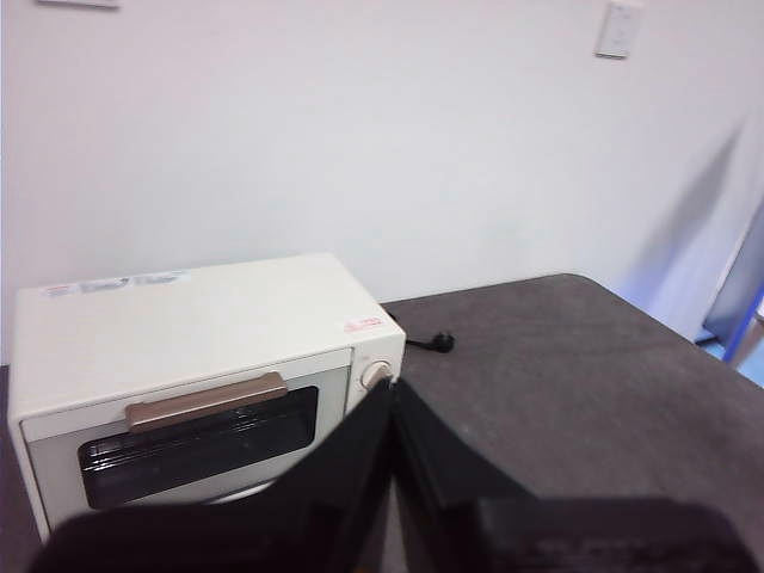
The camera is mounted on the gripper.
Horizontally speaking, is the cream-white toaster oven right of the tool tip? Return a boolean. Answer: false
